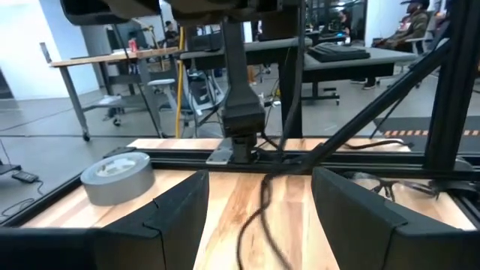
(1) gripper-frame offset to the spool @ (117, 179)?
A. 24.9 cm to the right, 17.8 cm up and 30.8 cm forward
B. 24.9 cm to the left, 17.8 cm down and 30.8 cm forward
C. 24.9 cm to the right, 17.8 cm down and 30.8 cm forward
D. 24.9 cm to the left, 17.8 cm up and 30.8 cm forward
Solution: B. 24.9 cm to the left, 17.8 cm down and 30.8 cm forward
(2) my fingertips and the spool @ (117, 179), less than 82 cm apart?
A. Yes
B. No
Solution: A. Yes
